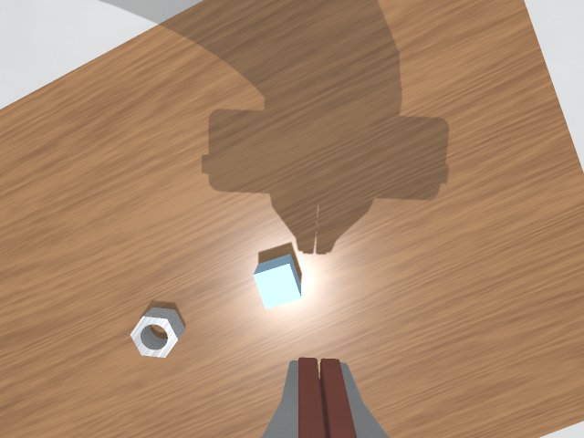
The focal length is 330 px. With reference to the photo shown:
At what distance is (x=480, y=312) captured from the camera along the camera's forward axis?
8.28 inches

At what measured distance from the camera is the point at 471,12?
184 mm

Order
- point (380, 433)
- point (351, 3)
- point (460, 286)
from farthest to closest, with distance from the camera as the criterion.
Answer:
point (460, 286) → point (351, 3) → point (380, 433)

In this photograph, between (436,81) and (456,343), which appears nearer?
(436,81)

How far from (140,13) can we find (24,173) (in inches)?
4.72

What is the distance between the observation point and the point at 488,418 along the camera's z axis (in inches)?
8.71

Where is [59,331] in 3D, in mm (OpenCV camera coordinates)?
(-153, 74, 219)

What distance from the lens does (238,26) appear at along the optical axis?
188mm

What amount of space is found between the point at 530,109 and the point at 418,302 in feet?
0.43

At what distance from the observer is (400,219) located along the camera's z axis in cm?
20.3

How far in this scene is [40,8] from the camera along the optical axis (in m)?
0.19

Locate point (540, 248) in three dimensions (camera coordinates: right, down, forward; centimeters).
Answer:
(15.2, 1.8, 20.3)

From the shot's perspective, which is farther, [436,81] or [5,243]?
[5,243]

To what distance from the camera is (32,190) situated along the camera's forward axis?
20.5 centimetres

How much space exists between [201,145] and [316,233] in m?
0.09

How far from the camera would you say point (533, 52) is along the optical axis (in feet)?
0.61

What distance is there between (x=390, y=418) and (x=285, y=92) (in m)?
0.22
